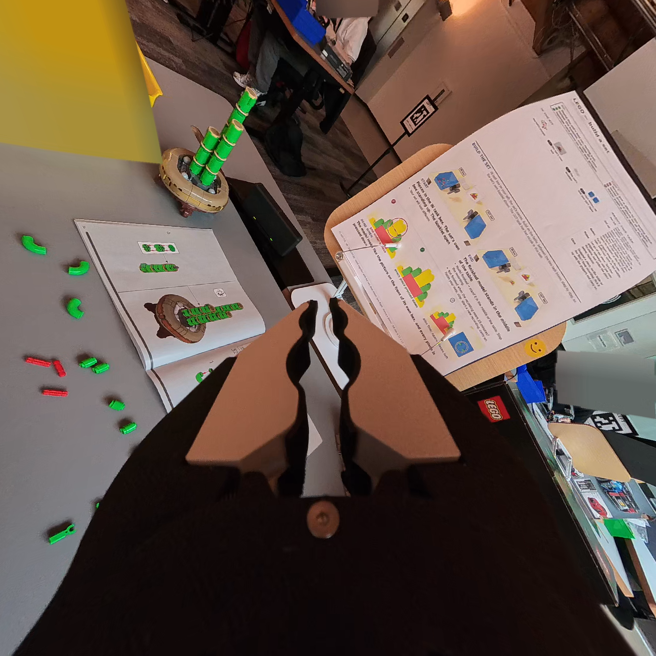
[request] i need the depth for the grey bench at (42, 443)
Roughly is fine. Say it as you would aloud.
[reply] nine inches
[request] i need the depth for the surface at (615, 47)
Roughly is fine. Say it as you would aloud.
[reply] one hundred fifty inches
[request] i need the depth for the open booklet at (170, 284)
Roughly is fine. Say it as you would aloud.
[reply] fourteen inches
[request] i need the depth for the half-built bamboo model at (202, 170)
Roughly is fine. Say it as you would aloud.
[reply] sixteen inches
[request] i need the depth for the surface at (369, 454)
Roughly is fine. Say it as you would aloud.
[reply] three inches
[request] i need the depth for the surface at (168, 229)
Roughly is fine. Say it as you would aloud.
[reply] sixteen inches
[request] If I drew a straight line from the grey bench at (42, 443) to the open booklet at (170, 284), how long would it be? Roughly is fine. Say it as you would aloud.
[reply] eight inches
